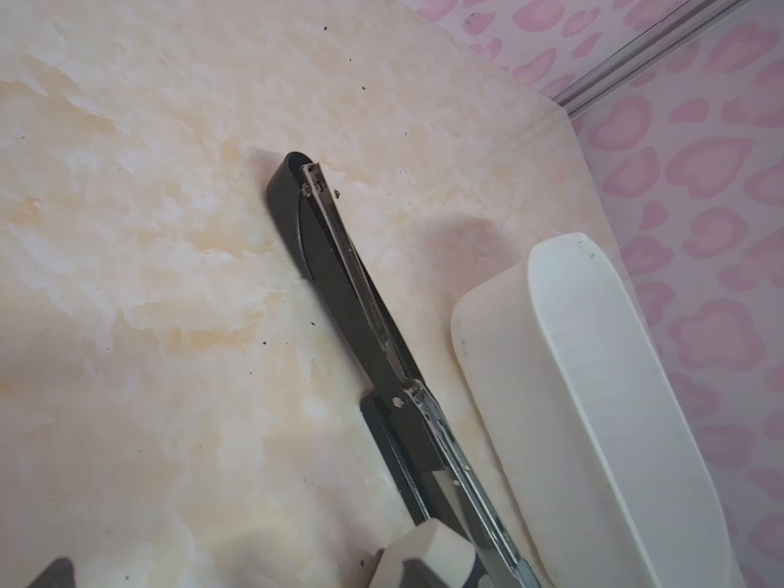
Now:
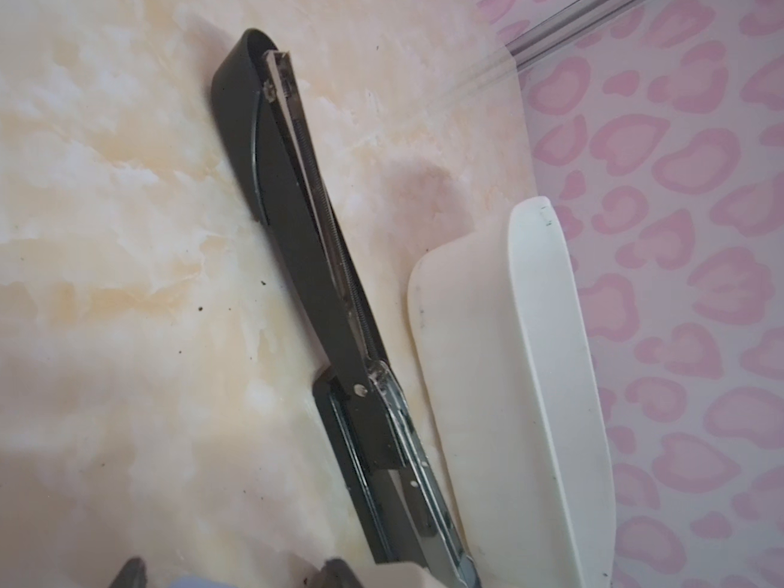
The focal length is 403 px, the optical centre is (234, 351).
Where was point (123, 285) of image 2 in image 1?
[211, 328]
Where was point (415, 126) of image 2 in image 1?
[449, 188]
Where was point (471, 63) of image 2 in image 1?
[509, 123]
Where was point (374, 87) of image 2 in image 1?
[404, 164]
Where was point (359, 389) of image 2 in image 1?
[397, 401]
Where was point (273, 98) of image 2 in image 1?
[309, 194]
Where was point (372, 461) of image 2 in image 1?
[418, 465]
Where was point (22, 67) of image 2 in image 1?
[149, 202]
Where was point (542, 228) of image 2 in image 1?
[585, 261]
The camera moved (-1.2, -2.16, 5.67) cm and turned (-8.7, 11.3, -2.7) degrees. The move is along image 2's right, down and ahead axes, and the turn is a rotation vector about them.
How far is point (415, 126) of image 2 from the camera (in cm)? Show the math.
In image 1: (449, 188)
Lens distortion: small, but non-square pixels can throw off triangulation
Estimated depth ≈ 31.6 cm
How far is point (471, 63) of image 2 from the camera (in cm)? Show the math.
In image 1: (509, 123)
Lens distortion: small, but non-square pixels can throw off triangulation
Estimated depth ≈ 44.0 cm
